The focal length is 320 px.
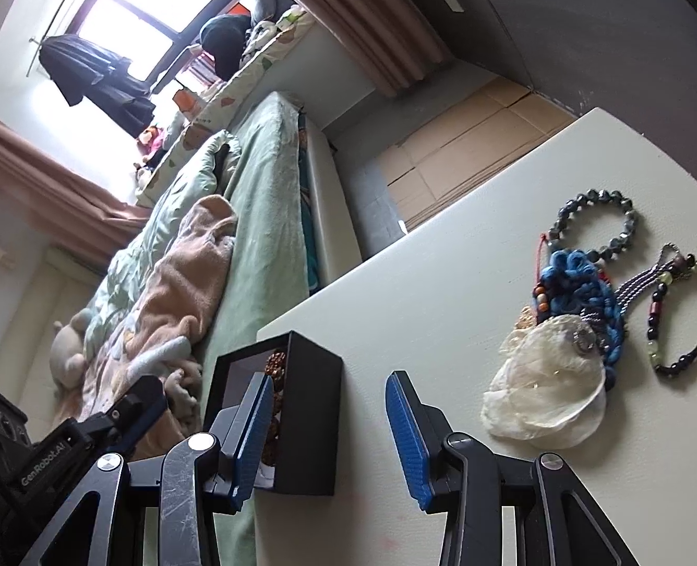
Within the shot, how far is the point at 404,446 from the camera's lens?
0.283 feet

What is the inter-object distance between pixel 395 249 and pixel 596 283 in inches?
7.01

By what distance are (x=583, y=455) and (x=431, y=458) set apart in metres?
0.122

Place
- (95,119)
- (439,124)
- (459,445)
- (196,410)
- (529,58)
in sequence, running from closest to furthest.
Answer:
(459,445), (196,410), (529,58), (439,124), (95,119)

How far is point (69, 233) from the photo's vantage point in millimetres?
1561

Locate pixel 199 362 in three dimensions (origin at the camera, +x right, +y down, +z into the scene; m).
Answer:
(-0.220, 0.116, 0.430)

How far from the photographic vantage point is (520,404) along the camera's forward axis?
0.145 metres

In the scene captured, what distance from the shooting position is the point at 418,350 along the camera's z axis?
223 mm

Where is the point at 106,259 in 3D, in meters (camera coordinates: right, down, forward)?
(-1.713, -0.193, 1.819)

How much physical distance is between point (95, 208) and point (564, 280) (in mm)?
2229

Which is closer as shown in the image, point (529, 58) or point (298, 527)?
point (298, 527)

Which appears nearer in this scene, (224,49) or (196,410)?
(196,410)

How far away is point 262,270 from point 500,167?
29.79 inches

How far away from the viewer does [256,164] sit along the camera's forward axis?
76.2 cm

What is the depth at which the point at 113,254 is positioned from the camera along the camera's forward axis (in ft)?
5.914

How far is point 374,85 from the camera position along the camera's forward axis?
135.4cm

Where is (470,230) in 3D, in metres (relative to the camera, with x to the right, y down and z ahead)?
(0.098, -0.043, 0.244)

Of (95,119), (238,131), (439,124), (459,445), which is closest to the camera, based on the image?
(459,445)

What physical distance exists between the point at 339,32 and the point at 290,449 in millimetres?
1515

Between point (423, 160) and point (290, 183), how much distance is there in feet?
1.824

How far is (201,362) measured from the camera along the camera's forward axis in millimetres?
427

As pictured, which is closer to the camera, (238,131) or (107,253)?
(238,131)

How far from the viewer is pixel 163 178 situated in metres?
1.629
